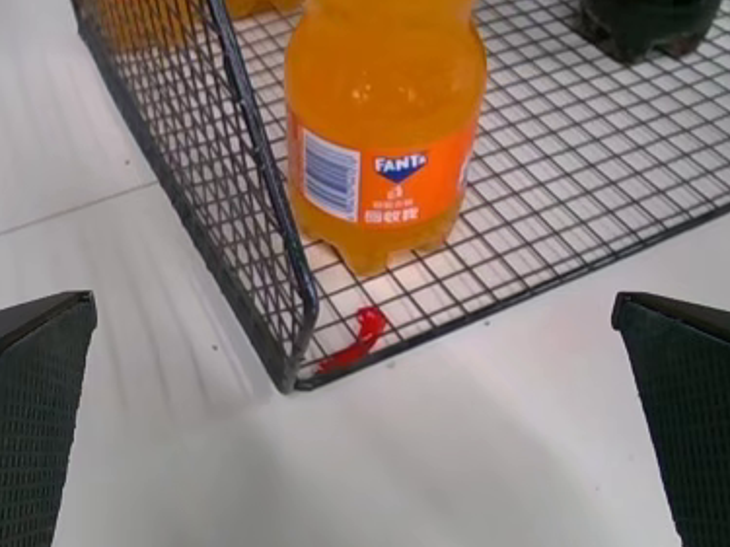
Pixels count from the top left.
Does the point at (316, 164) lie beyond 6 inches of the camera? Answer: yes
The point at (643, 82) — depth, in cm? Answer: 38.0 centimetres
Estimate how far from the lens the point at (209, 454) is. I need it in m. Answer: 0.239 metres
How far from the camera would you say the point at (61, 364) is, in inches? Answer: 3.5 inches
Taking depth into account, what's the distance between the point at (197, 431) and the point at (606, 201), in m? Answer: 0.187 metres
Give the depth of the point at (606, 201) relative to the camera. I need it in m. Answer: 0.321 metres
